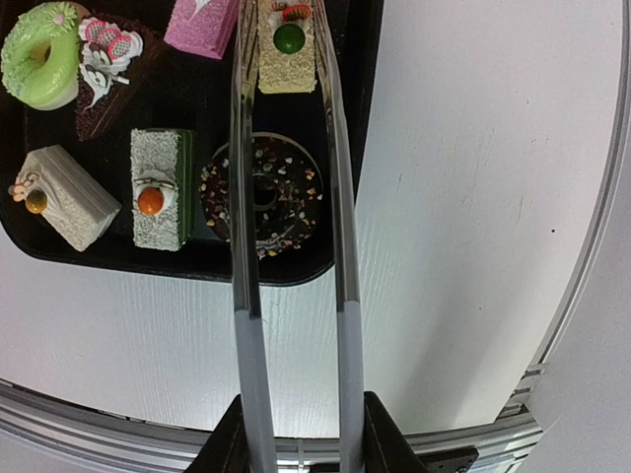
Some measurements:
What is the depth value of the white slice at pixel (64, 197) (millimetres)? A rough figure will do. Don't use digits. one hundred fifty-nine millimetres
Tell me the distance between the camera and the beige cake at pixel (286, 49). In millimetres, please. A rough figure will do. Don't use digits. one hundred thirty-seven millimetres
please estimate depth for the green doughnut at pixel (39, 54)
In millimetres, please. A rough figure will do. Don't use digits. one hundred forty millimetres
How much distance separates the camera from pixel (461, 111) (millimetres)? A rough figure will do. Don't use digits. one hundred ninety-two millimetres
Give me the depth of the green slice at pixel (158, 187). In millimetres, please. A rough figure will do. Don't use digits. one hundred fifty-six millimetres
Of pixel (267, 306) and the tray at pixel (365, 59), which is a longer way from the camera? pixel (267, 306)
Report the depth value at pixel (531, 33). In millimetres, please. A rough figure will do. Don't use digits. one hundred seventy-two millimetres
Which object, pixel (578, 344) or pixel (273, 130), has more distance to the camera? pixel (578, 344)
